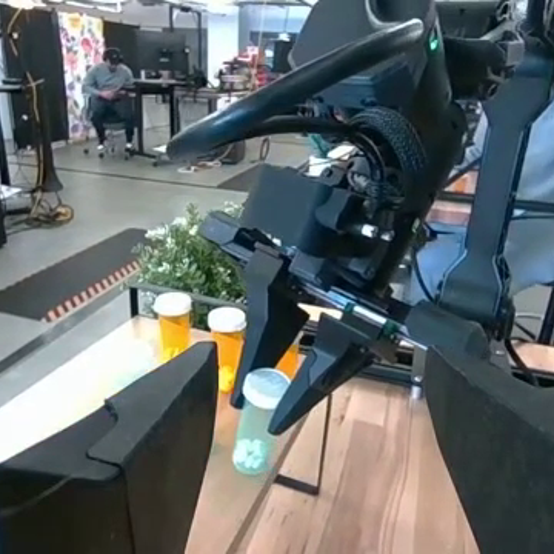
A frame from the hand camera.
Forward distance along the approach axis, fingertips to the pale green bottle in m? Tell me briefly. Still 0.138 m.
Alignment to the pale green bottle, two components please: lateral and vertical. Report lengths in m. Tell me briefly. You'd go 0.029 m to the left and 0.122 m down.
